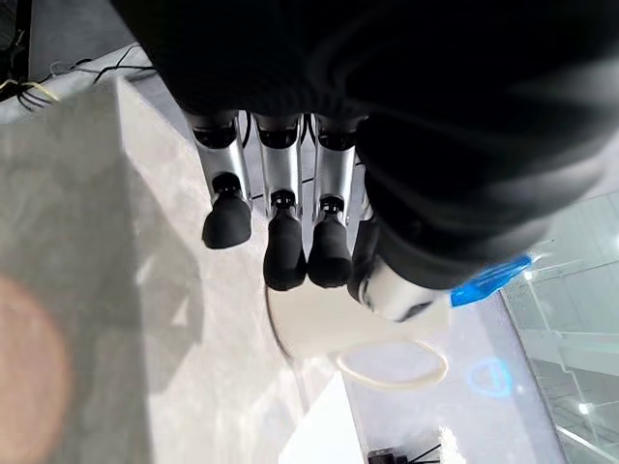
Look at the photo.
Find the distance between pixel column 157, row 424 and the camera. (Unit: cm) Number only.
12
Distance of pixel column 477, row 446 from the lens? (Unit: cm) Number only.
50
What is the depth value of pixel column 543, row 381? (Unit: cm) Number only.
51
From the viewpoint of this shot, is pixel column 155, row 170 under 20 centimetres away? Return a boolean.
true
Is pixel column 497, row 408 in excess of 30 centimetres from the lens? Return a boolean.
true
